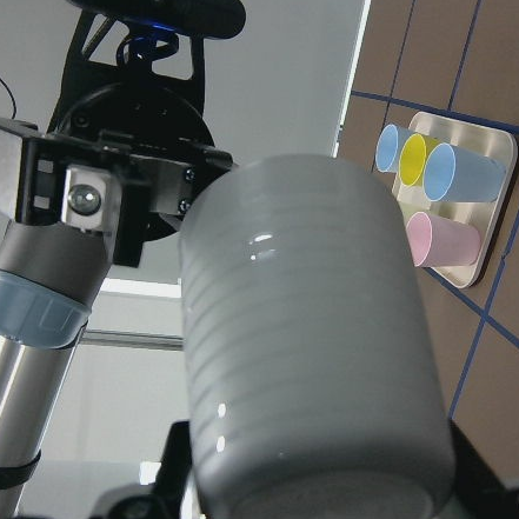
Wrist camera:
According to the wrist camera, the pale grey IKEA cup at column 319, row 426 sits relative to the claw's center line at 3.0 centimeters up.
